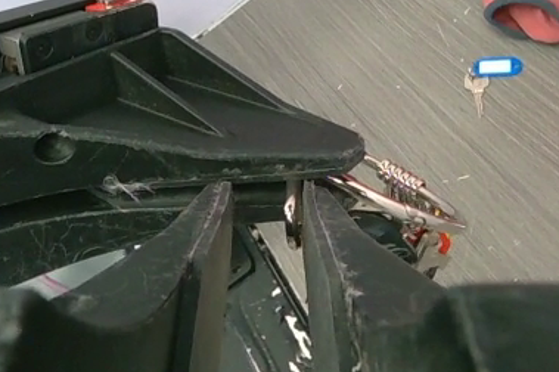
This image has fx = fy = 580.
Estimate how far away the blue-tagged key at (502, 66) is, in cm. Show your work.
Physical size ≈ 4.9 cm
Edges: (472, 66), (522, 66)
Size in the image = 522 - 472 = 50 px
Distance from the camera = focal length × physical size / size in the image = 580 × 4.9 / 50 = 56.8 cm
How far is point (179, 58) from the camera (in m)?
0.186
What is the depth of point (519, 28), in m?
0.606
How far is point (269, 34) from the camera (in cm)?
76.6
